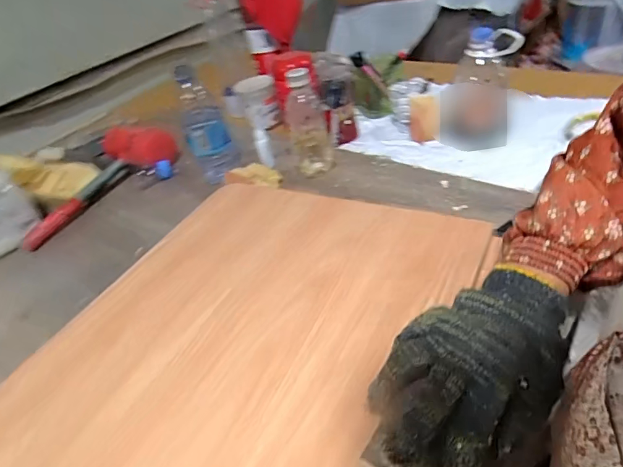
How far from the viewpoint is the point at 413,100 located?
697 mm

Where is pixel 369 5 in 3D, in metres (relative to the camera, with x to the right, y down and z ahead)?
(0.187, -0.733, 1.354)

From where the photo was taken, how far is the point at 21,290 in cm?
62.3

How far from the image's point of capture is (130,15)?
104.1 centimetres

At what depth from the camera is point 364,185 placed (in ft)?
2.129

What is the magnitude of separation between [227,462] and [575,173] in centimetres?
34.4

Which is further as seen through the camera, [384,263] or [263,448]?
[384,263]

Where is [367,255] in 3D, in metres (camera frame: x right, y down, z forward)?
(0.062, 0.024, 0.460)

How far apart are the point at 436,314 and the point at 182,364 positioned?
242 millimetres

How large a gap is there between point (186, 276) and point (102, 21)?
0.866m

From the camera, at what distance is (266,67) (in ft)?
3.047

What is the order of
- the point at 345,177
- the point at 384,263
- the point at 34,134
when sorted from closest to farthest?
1. the point at 384,263
2. the point at 345,177
3. the point at 34,134

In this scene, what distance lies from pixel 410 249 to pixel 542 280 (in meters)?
0.169

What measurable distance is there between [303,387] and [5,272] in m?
0.548

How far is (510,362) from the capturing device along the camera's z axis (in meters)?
0.262

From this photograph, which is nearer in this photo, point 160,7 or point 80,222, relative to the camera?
point 80,222

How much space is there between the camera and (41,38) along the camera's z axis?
1.064 metres

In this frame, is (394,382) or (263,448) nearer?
(394,382)

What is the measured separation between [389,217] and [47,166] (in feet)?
2.017

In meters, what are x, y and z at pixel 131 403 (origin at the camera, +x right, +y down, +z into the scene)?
(-0.157, 0.149, 0.379)

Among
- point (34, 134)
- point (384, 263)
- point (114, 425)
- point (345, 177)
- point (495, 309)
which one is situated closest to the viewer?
point (495, 309)

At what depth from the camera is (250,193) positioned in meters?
0.591

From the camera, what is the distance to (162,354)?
41.7cm
